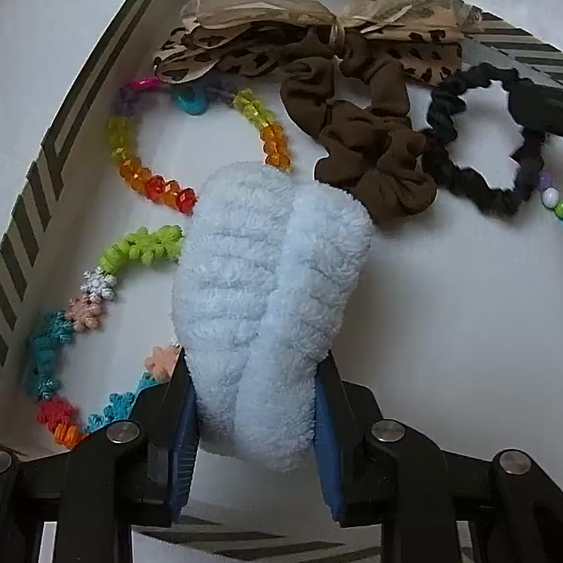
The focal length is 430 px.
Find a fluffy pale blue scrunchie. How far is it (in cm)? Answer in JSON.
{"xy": [274, 253], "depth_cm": 10.4}
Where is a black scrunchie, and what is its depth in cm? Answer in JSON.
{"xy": [462, 182], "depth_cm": 16.2}
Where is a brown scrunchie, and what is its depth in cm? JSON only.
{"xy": [374, 147], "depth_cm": 14.6}
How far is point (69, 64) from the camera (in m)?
0.169
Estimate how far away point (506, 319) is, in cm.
15.4
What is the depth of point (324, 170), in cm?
14.8
